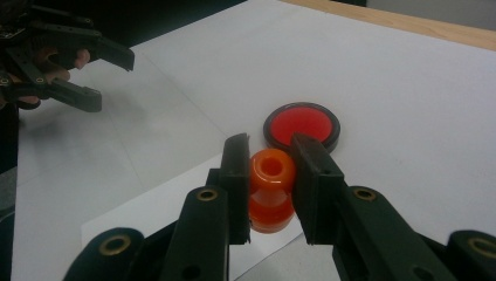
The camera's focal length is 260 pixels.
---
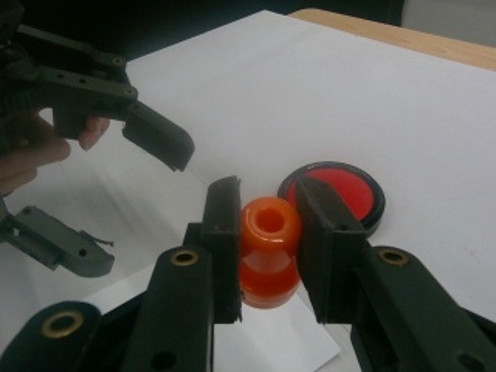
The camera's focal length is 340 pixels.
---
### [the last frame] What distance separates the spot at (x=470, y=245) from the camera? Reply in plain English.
Somewhere near 20.0 centimeters.

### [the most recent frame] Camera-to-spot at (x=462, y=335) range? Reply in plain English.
Somewhere near 5.0 centimeters.

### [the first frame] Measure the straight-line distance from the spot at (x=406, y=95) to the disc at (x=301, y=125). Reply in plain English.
It's about 12.0 centimeters.

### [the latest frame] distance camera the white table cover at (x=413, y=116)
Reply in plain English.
It's 29.8 centimeters away.

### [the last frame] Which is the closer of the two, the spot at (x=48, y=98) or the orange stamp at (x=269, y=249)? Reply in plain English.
The orange stamp at (x=269, y=249) sits closer.

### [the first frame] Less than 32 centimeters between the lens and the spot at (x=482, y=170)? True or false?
true

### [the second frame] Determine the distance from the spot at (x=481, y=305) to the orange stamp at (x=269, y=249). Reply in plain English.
I get 14.9 centimeters.

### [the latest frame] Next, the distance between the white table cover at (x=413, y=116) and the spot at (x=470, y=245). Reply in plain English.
approx 13.8 centimeters

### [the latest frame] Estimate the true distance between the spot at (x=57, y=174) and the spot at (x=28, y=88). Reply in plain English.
Looks like 16.7 centimeters.

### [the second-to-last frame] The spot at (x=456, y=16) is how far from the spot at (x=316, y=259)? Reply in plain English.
About 157.2 centimeters apart.

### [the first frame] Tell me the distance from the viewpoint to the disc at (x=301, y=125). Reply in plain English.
Roughly 23.4 centimeters.

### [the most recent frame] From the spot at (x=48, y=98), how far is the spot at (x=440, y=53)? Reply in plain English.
They're about 43.0 centimeters apart.

